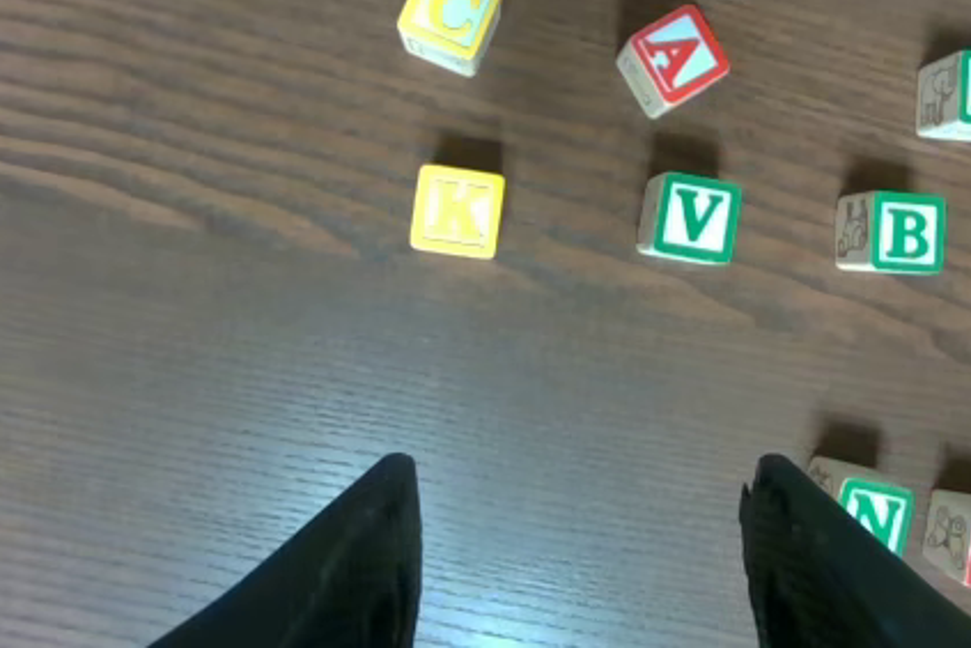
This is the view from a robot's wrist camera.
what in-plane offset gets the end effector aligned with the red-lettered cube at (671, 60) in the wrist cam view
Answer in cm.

right: 4 cm / up: 1 cm

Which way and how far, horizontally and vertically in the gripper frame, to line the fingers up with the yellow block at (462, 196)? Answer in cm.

left: 4 cm / down: 3 cm

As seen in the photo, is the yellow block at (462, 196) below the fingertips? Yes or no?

no

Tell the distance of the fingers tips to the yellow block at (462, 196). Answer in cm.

18 cm

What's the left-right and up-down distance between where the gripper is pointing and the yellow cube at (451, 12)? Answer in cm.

left: 4 cm / up: 3 cm

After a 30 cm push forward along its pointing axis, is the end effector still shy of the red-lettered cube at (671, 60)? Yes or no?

no

